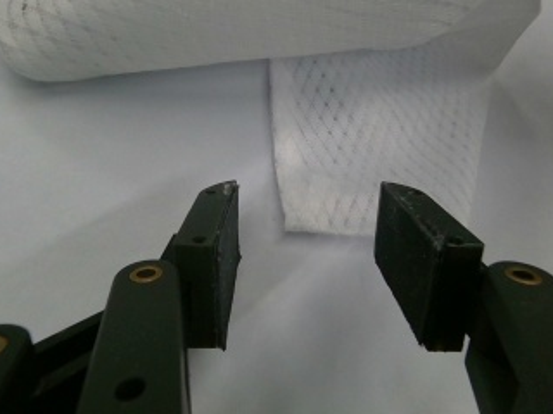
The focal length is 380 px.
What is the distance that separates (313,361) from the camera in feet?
0.375

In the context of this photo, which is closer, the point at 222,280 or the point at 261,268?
the point at 222,280

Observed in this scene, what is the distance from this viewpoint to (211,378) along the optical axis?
104 millimetres

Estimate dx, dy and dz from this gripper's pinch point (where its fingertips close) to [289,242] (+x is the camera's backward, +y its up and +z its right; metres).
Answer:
(-0.016, -0.006, -0.004)

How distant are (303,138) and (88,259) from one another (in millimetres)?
88

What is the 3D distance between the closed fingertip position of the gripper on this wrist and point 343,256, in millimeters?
27

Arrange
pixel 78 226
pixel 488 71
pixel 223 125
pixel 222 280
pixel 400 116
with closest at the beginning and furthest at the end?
pixel 222 280, pixel 78 226, pixel 223 125, pixel 400 116, pixel 488 71

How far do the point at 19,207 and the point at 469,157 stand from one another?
17.9 cm

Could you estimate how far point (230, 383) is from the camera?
10.5 cm

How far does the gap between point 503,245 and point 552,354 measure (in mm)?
124

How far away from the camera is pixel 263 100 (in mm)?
151

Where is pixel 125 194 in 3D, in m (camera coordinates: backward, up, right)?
(-0.118, 0.004, -0.048)

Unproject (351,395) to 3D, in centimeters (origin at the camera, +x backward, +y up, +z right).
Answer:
(-11.4, -5.8, 2.3)

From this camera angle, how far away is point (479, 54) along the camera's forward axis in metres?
0.205

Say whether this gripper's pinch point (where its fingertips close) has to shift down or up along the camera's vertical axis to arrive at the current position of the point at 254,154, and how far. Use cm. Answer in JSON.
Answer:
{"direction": "up", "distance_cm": 2.6}

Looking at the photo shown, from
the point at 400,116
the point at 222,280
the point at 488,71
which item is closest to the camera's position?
the point at 222,280

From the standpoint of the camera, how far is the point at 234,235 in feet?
0.318

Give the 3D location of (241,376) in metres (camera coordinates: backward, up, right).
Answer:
(-0.106, -0.048, -0.010)

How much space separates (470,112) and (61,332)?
0.196 m

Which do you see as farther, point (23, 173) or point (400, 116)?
point (400, 116)

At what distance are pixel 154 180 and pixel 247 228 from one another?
1.38 inches

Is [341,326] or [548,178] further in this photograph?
[548,178]

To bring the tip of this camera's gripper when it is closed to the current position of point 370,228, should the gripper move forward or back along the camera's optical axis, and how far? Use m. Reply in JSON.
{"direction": "forward", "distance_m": 0.028}

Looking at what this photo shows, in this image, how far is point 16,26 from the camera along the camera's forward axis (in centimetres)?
11.6

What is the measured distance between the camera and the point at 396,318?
0.424 ft

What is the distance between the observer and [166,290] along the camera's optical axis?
2.61 inches

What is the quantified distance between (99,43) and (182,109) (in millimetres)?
34
